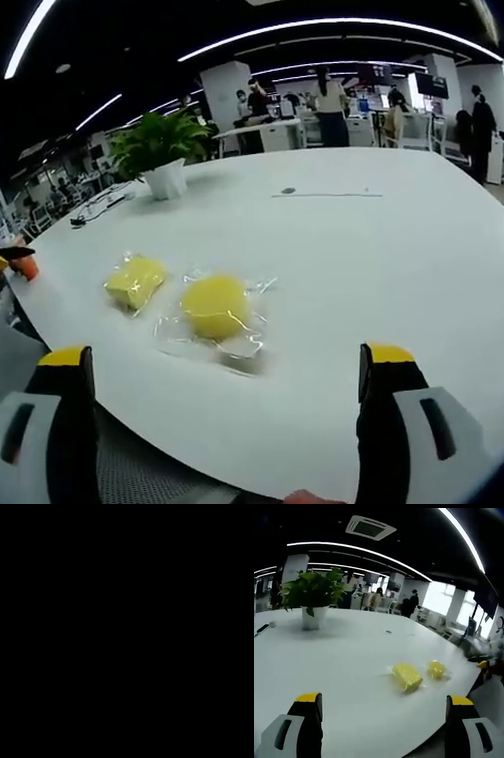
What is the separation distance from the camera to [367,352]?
92 millimetres

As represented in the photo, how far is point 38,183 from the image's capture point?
3.446 m

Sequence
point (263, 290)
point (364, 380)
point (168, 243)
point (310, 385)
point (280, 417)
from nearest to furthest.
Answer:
point (364, 380)
point (280, 417)
point (310, 385)
point (263, 290)
point (168, 243)

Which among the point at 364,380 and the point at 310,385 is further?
the point at 310,385

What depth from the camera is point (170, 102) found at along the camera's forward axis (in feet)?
15.115

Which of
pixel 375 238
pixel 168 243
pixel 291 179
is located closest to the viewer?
pixel 375 238

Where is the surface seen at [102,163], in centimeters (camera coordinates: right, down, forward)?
(-365.9, -221.1, 439.0)

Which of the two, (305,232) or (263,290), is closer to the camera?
(263,290)

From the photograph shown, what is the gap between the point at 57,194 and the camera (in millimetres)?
3876

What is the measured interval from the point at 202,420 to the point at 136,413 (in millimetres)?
78

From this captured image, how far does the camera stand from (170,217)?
2.040ft

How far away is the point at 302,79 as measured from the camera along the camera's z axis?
4.681 metres

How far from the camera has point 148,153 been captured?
638 millimetres

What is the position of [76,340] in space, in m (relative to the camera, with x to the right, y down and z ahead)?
(-0.288, 0.151, 0.272)

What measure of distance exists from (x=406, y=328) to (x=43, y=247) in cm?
137.0

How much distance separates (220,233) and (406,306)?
36.7 cm

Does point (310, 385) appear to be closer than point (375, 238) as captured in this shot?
Yes

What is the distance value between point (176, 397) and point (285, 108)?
506.7 cm

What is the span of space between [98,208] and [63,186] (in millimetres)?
5030

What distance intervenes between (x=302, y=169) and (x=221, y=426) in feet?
2.503

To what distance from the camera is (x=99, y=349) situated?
0.253m

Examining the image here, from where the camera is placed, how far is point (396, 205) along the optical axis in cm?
42.4

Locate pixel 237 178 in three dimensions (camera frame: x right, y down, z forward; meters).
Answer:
(-0.052, -0.274, 0.807)
